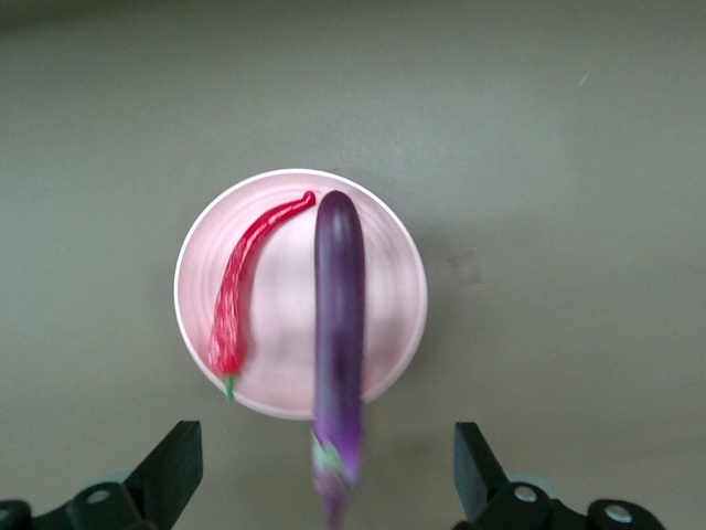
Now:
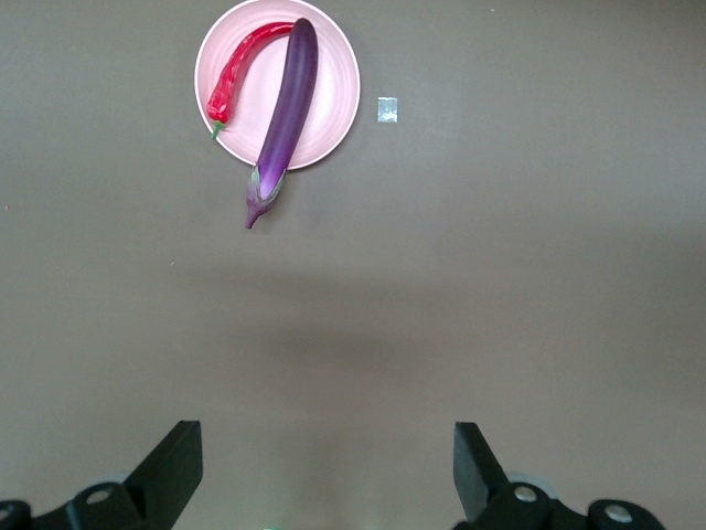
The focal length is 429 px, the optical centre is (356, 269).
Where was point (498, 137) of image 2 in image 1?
[649, 260]
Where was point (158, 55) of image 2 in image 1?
[124, 297]
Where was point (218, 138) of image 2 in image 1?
[237, 394]
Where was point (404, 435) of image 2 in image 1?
out of view
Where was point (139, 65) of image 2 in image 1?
[104, 318]
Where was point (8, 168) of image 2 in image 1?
out of view
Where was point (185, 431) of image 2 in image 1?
on the gripper
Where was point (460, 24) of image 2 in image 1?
[543, 118]
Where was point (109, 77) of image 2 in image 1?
[70, 345]
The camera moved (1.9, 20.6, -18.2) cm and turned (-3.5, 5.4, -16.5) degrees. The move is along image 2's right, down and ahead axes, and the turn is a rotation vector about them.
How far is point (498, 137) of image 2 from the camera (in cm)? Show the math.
In image 1: (649, 260)
Lens distortion: small
Without the rotation = (649, 260) rotated by (3.5, -5.4, 16.5) degrees = (588, 309)
Shift in y = 309 − 137 = 172 px
Pixels from centre = 309 − 269 = 40 px
Depth = (focal length × move down − pixels from centre × move ahead) ÷ shift = (429 × 20.6 − 40 × (-18.2)) ÷ 172 = (8837.4 − (-728)) ÷ 172 = 9565.4 ÷ 172 = 55.6 cm
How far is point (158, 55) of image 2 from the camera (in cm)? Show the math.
In image 1: (124, 297)
Lens distortion: small
Without the rotation = (124, 297) rotated by (3.5, -5.4, 16.5) degrees = (74, 195)
Shift in y = 195 − 55 = 140 px
Pixels from centre = 195 − 269 = -74 px
Depth = (focal length × move down − pixels from centre × move ahead) ÷ shift = (429 × 20.6 − (-74) × (-18.2)) ÷ 140 = (8837.4 − 1346.8) ÷ 140 = 7490.6 ÷ 140 = 53.5 cm
